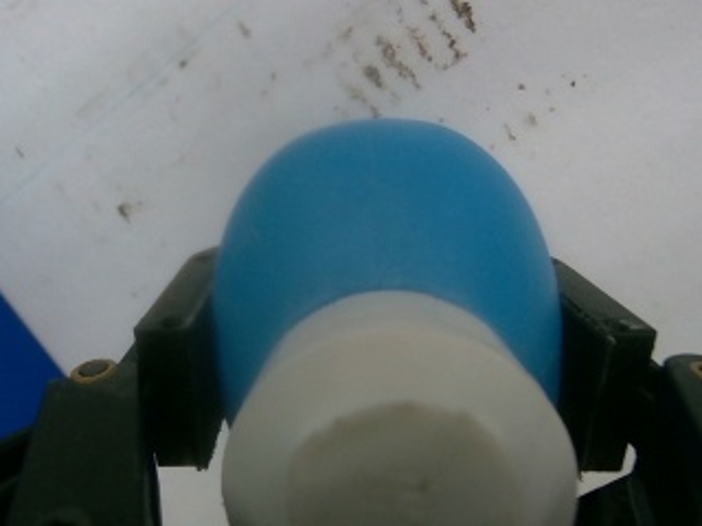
In three-dimensional space, how far apart are point (391, 33) and point (180, 439)? Write numbers in words. Nineteen centimetres
quick check: point (176, 110) or point (180, 439) closer to cam? Point (180, 439)
What distance separates point (507, 23) from point (240, 128)? Write numbers in words. Twelve centimetres
